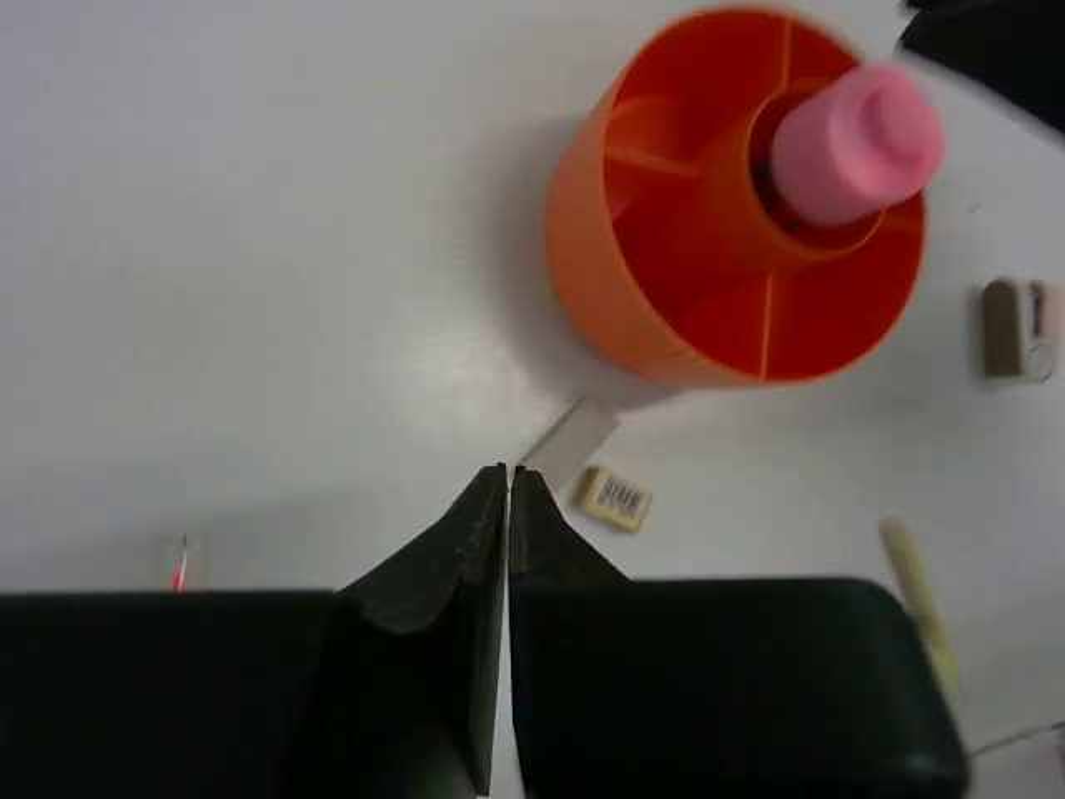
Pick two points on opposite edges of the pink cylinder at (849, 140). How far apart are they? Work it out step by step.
Physical size ≈ 4.1 cm
Edges: (819, 93), (891, 205)
Size in the image = sqrt((891 - 819)^2 + (205 - 93)^2) = 133 px
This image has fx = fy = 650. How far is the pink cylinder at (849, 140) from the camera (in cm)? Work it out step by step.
Depth = focal length * physical size / size in the image = 650 * 4.1 / 133 = 20.0 cm
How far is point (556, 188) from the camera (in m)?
0.270
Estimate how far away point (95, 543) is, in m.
0.261
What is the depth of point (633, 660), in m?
0.032
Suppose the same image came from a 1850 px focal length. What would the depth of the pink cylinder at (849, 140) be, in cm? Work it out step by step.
Depth = focal length * physical size / size in the image = 1850 * 4.1 / 133 = 57.0 cm
